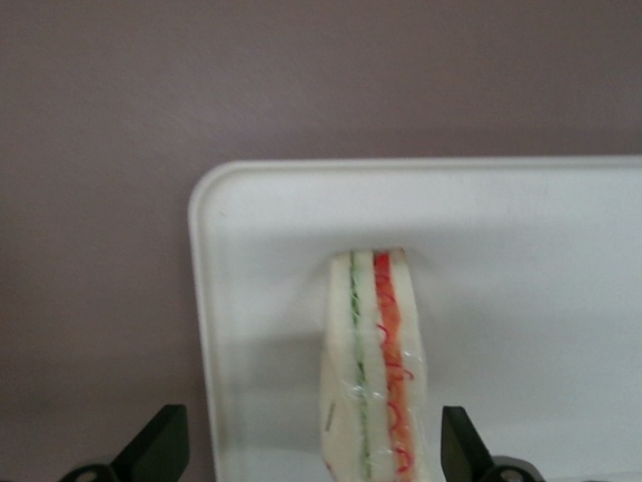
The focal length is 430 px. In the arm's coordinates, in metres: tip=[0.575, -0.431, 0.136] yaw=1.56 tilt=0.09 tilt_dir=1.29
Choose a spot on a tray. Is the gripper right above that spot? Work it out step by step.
Tray: pixel (555, 266)
Where the gripper would land: (313, 313)
Gap right in the image ≈ 0.172 m
Gap up in the image ≈ 0.028 m
Image right, in the arm's axes = (cos(yaw), sin(yaw)) = (cos(1.56), sin(1.56)) = (0.011, 1.000)
Image up, in the arm's axes = (-sin(yaw), cos(yaw)) = (-1.000, 0.011)
Move = gap right × image right + gap up × image up = 0.172 × (0.011, 1.000) + 0.028 × (-1.000, 0.011) = (-0.026, 0.172) m
New position = tip + move = (0.575, -0.431) + (-0.026, 0.172) = (0.549, -0.259) m
Distance to move = √((-0.026)² + 0.172²) = 0.174 m
Lined up (within 0.02 m)? 0.174 ≥ 0.02, so no
